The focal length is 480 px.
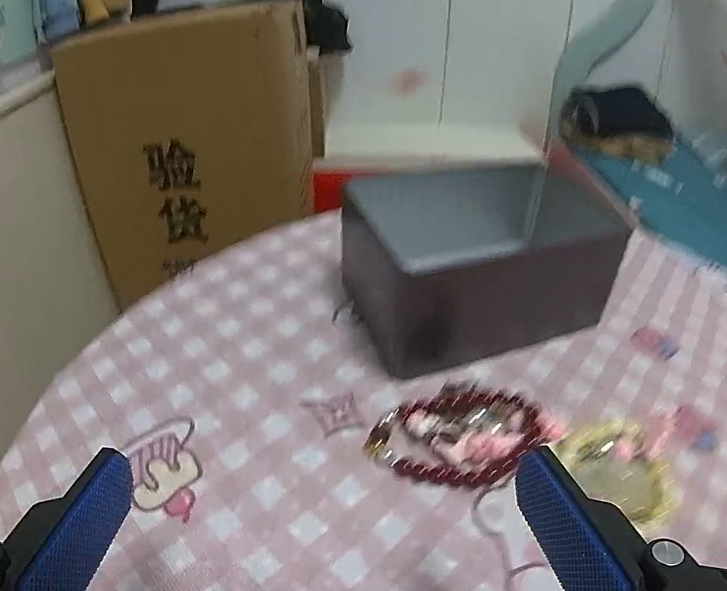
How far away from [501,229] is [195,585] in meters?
0.206

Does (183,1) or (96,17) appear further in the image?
(183,1)

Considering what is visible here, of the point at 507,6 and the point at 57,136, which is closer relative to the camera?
the point at 57,136

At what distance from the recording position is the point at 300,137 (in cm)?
90.9

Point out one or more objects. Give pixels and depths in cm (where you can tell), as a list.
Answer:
- round pink checked table (297,542): 16.9 cm
- dark red bead bracelet (461,439)
- open grey box (481,259): 20.4 cm
- tall cardboard box (186,132): 78.2 cm
- cream bead bracelet (624,480)

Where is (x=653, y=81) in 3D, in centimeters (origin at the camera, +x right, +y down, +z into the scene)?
(103.7, -76.5, 135.2)

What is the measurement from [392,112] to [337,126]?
189 millimetres

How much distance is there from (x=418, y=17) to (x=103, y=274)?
1150mm

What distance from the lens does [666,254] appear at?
1.111 ft

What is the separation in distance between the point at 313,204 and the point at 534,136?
0.843 m

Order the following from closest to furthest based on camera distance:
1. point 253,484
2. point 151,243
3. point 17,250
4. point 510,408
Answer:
point 253,484 < point 510,408 < point 17,250 < point 151,243

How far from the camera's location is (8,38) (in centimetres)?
64.3

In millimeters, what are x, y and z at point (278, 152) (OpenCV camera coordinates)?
(-149, -256, 822)

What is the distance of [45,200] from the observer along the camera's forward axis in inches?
29.05

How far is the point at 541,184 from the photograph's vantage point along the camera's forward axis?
0.275 meters

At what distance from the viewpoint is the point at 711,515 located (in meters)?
0.167

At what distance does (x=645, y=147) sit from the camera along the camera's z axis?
122.6cm

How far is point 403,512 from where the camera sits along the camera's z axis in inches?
7.13
